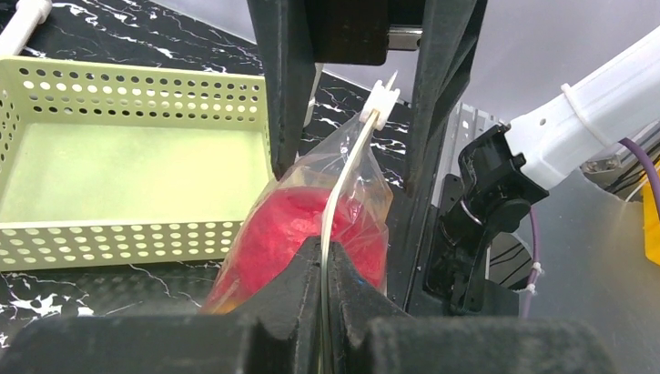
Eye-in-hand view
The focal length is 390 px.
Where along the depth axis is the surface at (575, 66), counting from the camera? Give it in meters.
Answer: ~0.597 meters
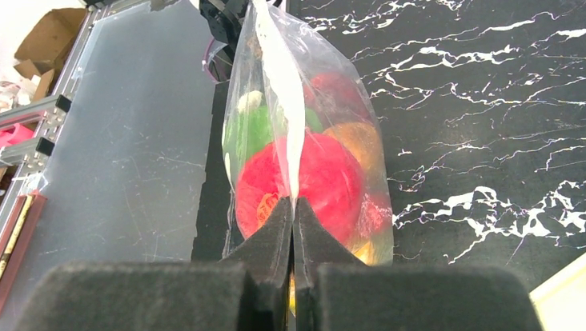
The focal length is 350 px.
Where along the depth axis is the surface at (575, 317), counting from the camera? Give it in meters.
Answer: ~0.287 meters
